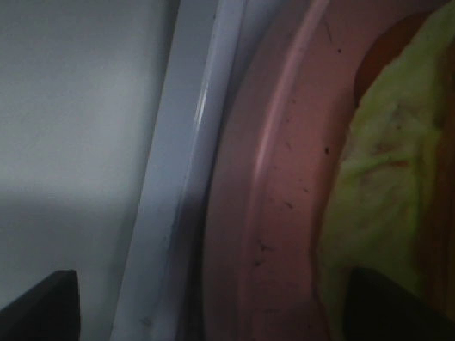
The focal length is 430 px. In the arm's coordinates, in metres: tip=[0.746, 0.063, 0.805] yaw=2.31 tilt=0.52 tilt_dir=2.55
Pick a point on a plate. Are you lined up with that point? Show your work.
Plate: at (270, 223)
Spot straight below the gripper: (211, 300)
Error right in the picture ≈ 0.012 m
Error up in the picture ≈ 0.024 m
Picture right, in the arm's axes = (cos(yaw), sin(yaw)) = (cos(2.31), sin(2.31)) = (-0.674, 0.739)
Picture up, in the arm's axes = (-sin(yaw), cos(yaw)) = (-0.739, -0.674)
Move = error right · picture right + error up · picture up = 0.012 · (-0.674, 0.739) + 0.024 · (-0.739, -0.674) = (-0.026, -0.007) m
Goal = tip + move = (0.746, 0.063) + (-0.026, -0.007) = (0.720, 0.056) m
Length of the move = √((-0.026)² + (-0.007)²) = 0.027 m
Lined up (within 0.02 m)? 0.027 ≥ 0.02, so no
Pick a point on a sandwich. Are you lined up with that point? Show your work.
Sandwich: at (390, 173)
Spot straight below the gripper: (211, 300)
Error right in the picture ≈ 0.043 m
Error up in the picture ≈ 0.037 m
Picture right, in the arm's axes = (cos(yaw), sin(yaw)) = (cos(2.31), sin(2.31)) = (-0.674, 0.739)
Picture up, in the arm's axes = (-sin(yaw), cos(yaw)) = (-0.739, -0.674)
Move = error right · picture right + error up · picture up = 0.043 · (-0.674, 0.739) + 0.037 · (-0.739, -0.674) = (-0.056, 0.007) m
Goal = tip + move = (0.746, 0.063) + (-0.056, 0.007) = (0.690, 0.070) m
Length of the move = √((-0.056)² + 0.007²) = 0.056 m
Lined up (within 0.02 m)? 0.056 ≥ 0.02, so no
